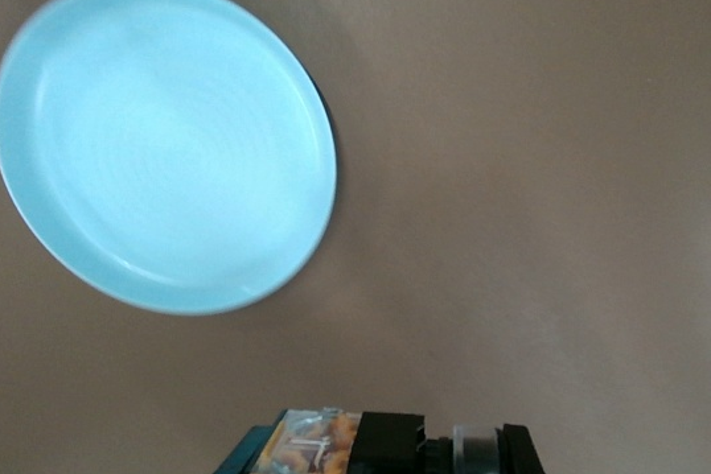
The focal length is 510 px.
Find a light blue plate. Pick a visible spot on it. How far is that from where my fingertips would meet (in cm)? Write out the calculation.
Where the fingertips would meet: pixel (387, 464), depth ≈ 16.4 cm
Light blue plate: pixel (167, 152), depth ≈ 29.9 cm
Forward = object depth − fingertip depth = 29.9 − 16.4 = 13.5 cm
Right of the fingertips ≈ -13.8 cm
Down from the fingertips ≈ -13.2 cm
Total distance = √(forward² + right² + down²) = √(13.5² + (-13.8)² + (-13.2)²) = 23.4 cm
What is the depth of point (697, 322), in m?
0.372
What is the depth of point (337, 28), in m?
0.288
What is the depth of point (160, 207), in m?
0.310
